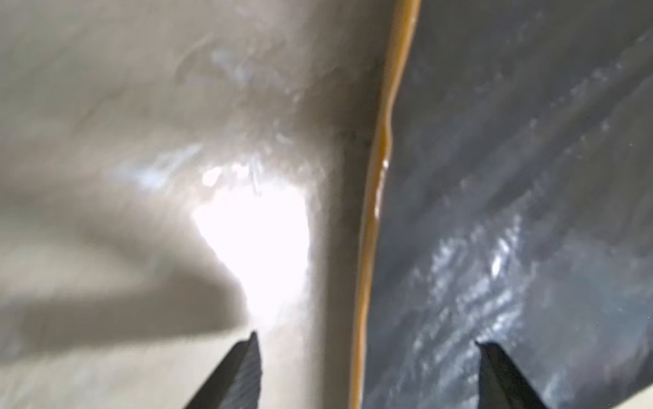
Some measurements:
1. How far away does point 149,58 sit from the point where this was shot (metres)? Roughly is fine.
I'd say 0.07 m.
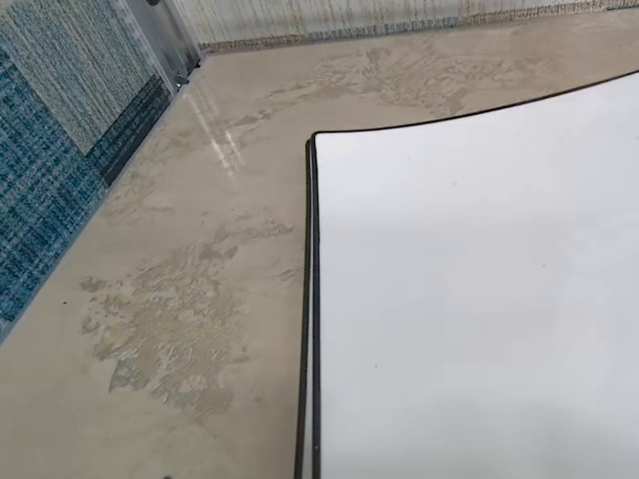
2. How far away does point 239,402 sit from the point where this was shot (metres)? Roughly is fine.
I'd say 0.22 m.
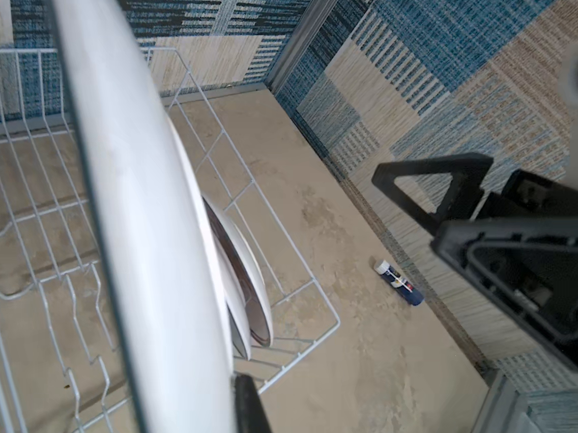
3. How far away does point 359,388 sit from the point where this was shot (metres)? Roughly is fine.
I'd say 0.55 m.
